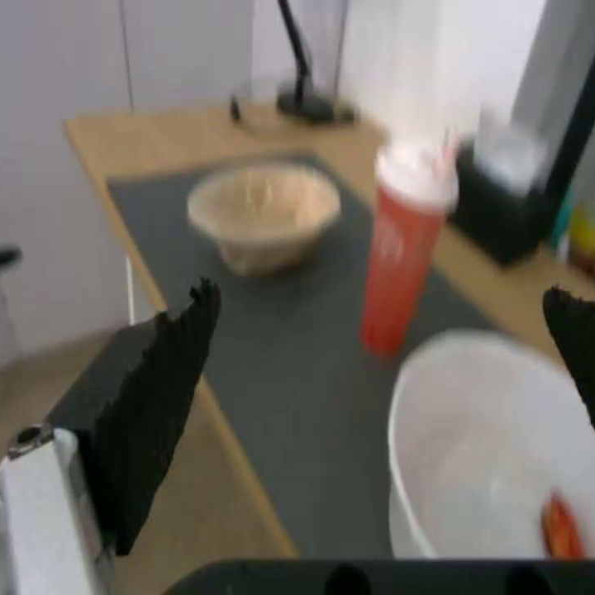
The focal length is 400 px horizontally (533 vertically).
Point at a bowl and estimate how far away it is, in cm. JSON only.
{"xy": [266, 213], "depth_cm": 62.3}
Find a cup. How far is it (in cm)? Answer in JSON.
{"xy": [415, 172], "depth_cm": 41.3}
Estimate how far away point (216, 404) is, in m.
0.429
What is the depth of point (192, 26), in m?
1.182
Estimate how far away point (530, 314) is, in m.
0.638
